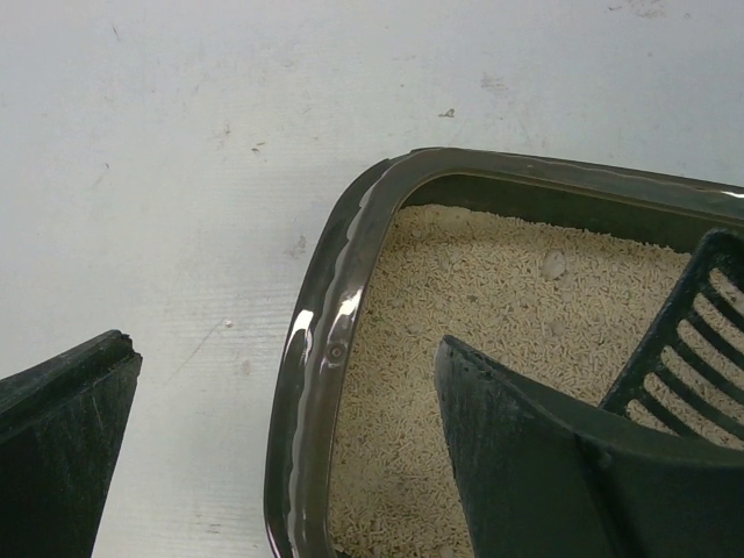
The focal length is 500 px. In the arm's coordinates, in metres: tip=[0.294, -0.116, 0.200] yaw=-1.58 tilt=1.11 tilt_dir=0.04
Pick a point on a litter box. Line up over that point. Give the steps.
Litter box: pixel (638, 206)
Spot straight below the gripper: (306, 362)
Error right in the image ≈ 0.161 m
Error up in the image ≈ 0.077 m
Image right, in the arm's axes = (cos(yaw), sin(yaw)) = (cos(-1.58), sin(-1.58)) = (-0.009, -1.000)
Image up, in the arm's axes = (-sin(yaw), cos(yaw)) = (1.000, -0.009)
Move = error right × image right + error up × image up = 0.161 × (-0.009, -1.000) + 0.077 × (1.000, -0.009) = (0.076, -0.162) m
New position = tip + move = (0.294, -0.116) + (0.076, -0.162) = (0.370, -0.278) m
Length of the move = √(0.076² + (-0.162)²) = 0.179 m
Lined up already (within 0.02 m)? 0.179 ≥ 0.02, so no
